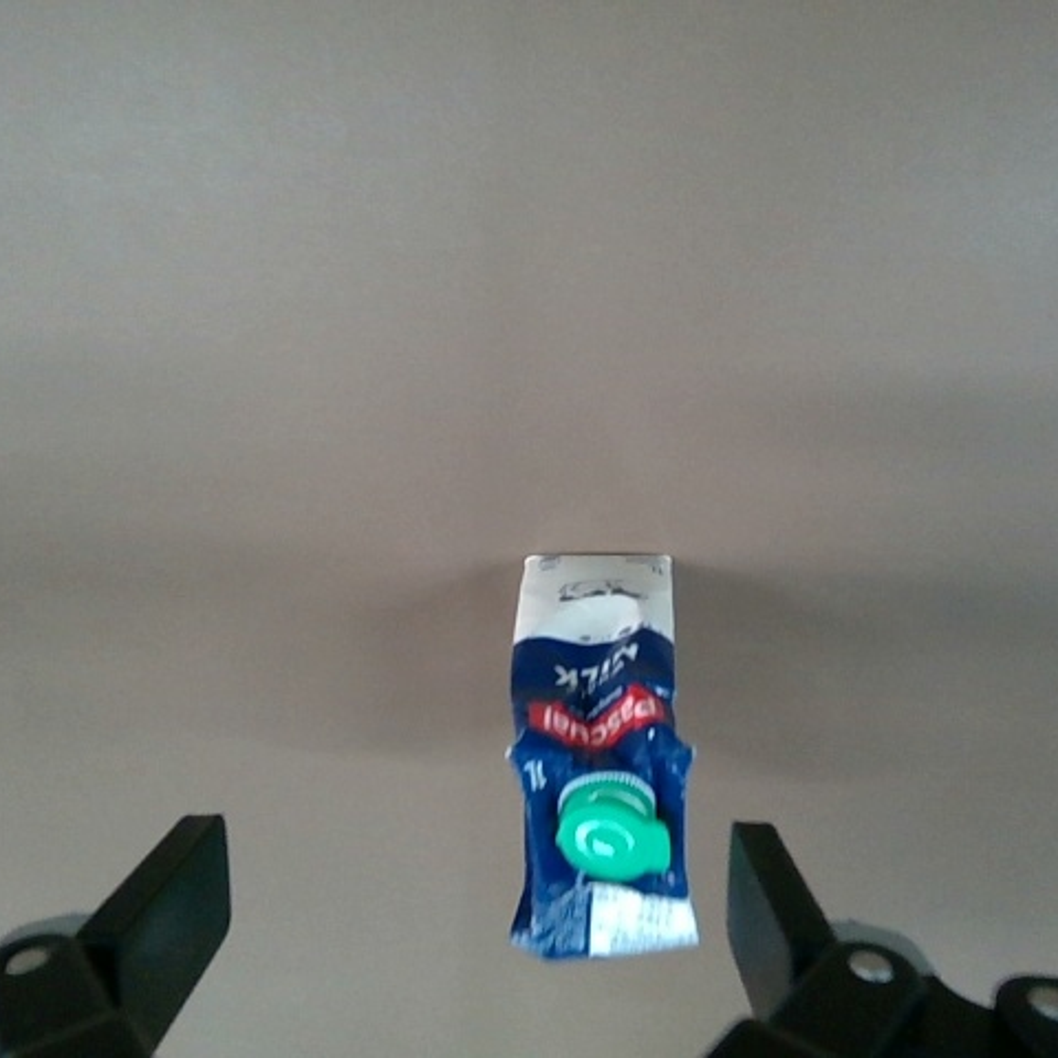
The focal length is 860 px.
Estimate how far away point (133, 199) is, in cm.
39.7
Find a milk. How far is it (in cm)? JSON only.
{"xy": [598, 761], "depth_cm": 27.1}
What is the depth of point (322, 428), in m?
0.425
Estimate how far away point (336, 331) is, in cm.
41.0
